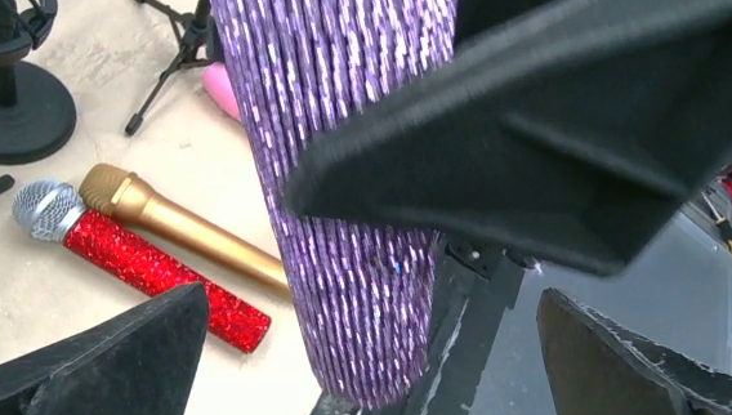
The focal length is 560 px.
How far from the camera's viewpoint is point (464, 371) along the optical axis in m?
0.611

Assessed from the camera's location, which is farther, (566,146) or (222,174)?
(222,174)

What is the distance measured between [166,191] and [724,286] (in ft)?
2.975

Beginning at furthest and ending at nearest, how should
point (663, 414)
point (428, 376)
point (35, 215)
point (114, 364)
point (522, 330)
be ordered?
point (522, 330) > point (428, 376) > point (35, 215) > point (114, 364) > point (663, 414)

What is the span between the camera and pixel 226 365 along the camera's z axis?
0.512 m

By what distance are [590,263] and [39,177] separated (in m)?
0.525

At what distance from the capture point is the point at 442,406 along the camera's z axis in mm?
580

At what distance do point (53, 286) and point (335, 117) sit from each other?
1.550 feet

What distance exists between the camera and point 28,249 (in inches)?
19.04

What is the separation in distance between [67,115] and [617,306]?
720 millimetres

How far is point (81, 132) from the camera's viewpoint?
1.806 feet

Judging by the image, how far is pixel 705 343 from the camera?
0.826 metres

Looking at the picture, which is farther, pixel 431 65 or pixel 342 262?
pixel 342 262

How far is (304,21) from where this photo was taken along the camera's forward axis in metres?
0.083

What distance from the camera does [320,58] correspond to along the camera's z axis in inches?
3.40

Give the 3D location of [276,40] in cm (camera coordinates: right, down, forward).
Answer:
(-1.3, -2.5, 8.4)

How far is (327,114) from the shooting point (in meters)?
0.090

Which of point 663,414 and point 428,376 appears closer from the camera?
point 663,414

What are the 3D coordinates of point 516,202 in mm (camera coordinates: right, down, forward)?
(30, -1, 109)

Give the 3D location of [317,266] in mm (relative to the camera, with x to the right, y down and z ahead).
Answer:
(-9, 12, 113)

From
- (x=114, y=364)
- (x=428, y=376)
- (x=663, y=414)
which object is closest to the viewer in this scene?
(x=663, y=414)

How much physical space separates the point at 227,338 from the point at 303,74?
448mm
